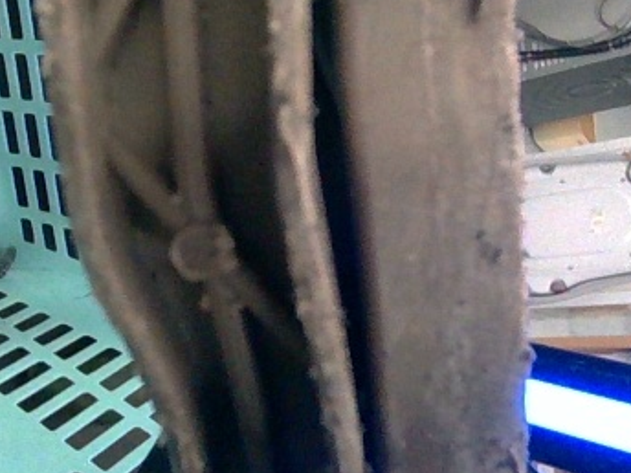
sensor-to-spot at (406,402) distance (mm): 54
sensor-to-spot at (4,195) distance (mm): 187
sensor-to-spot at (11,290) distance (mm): 187
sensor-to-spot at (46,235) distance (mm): 187
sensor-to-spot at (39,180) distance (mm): 183
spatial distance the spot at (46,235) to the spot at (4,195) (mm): 16
